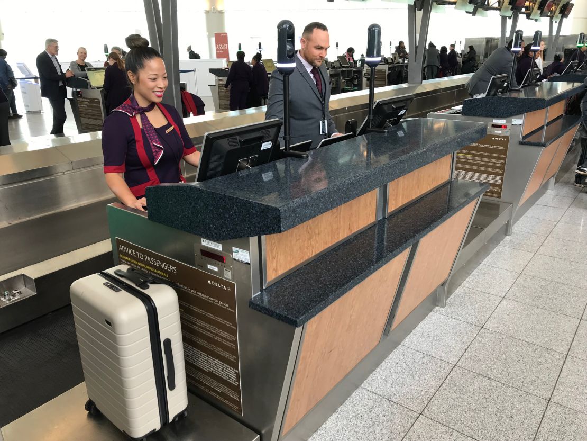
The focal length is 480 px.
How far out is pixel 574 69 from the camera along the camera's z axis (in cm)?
944

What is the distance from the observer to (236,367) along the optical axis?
5.98 ft

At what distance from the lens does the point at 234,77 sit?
28.0 ft

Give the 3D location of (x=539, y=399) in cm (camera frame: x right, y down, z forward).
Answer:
(124, 90, 239)

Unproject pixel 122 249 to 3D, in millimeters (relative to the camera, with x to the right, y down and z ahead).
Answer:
(-766, 131, 2135)

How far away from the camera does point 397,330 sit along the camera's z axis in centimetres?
275

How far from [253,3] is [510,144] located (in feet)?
55.0

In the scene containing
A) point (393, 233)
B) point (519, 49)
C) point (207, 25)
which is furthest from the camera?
point (207, 25)

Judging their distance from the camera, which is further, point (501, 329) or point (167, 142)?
point (501, 329)

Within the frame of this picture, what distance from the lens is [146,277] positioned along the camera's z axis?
1789 mm

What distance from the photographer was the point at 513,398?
7.86ft

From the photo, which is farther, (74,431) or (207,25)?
(207,25)

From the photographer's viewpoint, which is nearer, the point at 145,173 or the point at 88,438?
the point at 88,438

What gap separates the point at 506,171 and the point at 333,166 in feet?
10.1

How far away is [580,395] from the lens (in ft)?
7.95

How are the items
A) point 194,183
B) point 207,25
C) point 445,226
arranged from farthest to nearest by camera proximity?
1. point 207,25
2. point 445,226
3. point 194,183

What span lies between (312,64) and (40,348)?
233 centimetres

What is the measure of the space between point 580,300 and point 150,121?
3121 millimetres

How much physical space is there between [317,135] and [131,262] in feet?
5.41

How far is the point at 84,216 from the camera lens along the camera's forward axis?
11.5 feet

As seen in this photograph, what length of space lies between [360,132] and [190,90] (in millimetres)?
11526

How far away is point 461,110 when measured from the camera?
14.9ft

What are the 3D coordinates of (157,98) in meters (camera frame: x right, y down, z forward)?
(-0.62, -0.56, 2.17)
